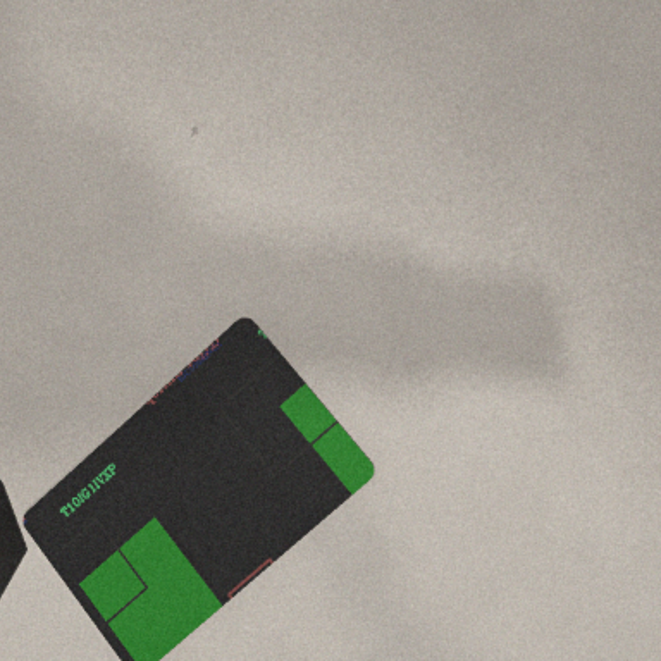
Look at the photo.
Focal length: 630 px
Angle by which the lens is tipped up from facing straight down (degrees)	12
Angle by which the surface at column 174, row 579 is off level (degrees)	0
